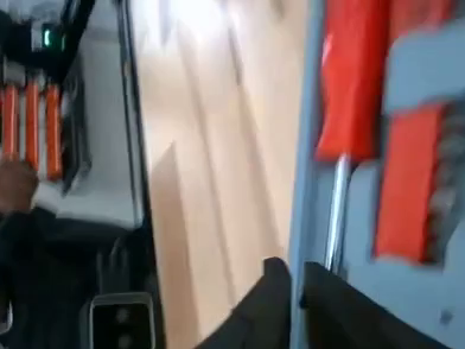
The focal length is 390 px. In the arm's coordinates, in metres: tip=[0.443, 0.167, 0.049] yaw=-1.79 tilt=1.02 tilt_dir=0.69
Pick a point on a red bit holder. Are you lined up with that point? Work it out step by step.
Red bit holder: at (403, 232)
Going straight down, the gripper lands at: (380, 281)
Offset right in the image ≈ 0.011 m
Offset up in the image ≈ 0.016 m
Image right, in the arm's axes = (cos(yaw), sin(yaw)) = (cos(-1.79), sin(-1.79)) = (-0.217, -0.976)
Image up, in the arm's axes = (-sin(yaw), cos(yaw)) = (0.976, -0.217)
Move = offset right * image right + offset up * image up = 0.011 * (-0.217, -0.976) + 0.016 * (0.976, -0.217) = (0.013, -0.014) m
Target = tip + move = (0.443, 0.167) + (0.013, -0.014) = (0.456, 0.153) m
Length of the move = sqrt(0.013^2 + (-0.014)^2) = 0.019 m
Lined up (within 0.02 m)? 0.019 < 0.02, so yes
